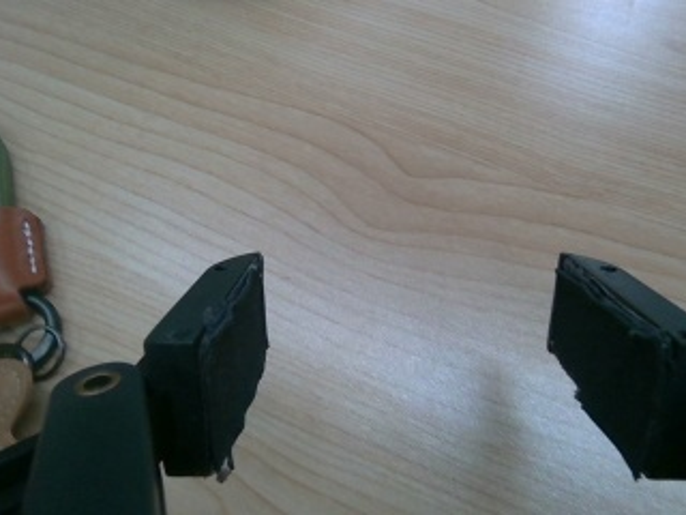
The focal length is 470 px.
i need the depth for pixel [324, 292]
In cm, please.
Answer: 14.6 cm
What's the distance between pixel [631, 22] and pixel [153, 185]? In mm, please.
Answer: 208 mm
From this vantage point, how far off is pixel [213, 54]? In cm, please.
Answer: 20.3 cm
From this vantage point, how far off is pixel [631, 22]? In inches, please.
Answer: 7.6 in
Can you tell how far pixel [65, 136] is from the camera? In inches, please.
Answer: 7.4 in
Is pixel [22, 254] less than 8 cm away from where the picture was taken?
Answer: no
